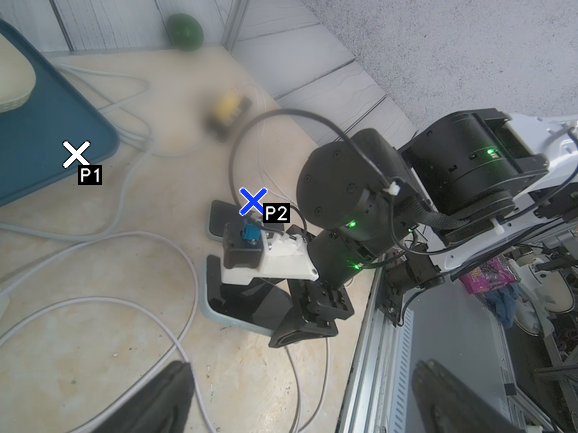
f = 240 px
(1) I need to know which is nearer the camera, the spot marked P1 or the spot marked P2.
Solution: spot marked P1
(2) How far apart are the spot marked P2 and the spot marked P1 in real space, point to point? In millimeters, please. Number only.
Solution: 262
